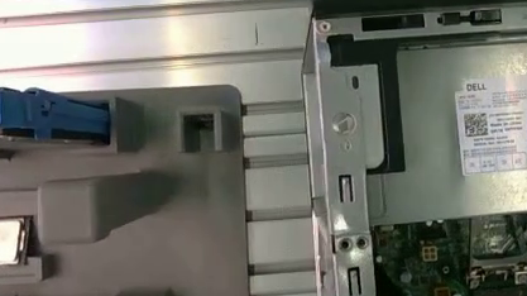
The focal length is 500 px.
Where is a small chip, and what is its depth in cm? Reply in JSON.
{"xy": [1, 242], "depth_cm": 35.3}
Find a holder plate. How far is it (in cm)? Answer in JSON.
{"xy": [101, 200], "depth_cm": 23.5}
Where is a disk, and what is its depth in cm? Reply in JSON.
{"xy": [8, 114], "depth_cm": 21.3}
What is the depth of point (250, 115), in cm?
37.8
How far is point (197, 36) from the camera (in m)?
0.379
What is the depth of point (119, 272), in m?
0.364
